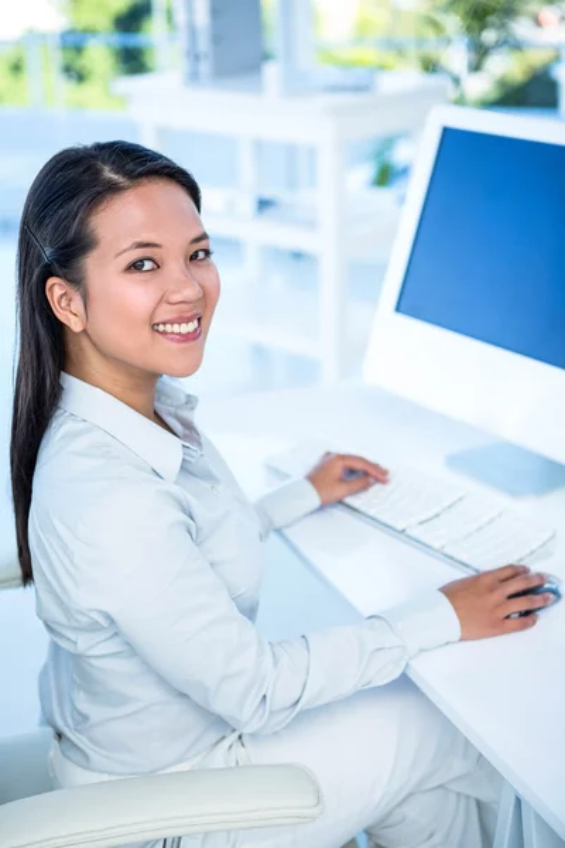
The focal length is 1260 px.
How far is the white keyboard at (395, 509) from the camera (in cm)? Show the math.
Edges: (290, 451), (538, 561)
Physical span ~ 35.5 cm
Span in the image = sqrt((538 - 290)**2 + (561 - 451)**2) = 271 px
Distance = focal length * physical span / span in the image = 1260 * 35.5 / 271 = 165.1 cm
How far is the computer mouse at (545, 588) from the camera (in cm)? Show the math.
Edges: (509, 617), (561, 592)
Physical span ~ 6.7 cm
Span in the image = sqrt((561 - 509)**2 + (617 - 592)**2) = 58 px
Distance = focal length * physical span / span in the image = 1260 * 6.7 / 58 = 145.6 cm
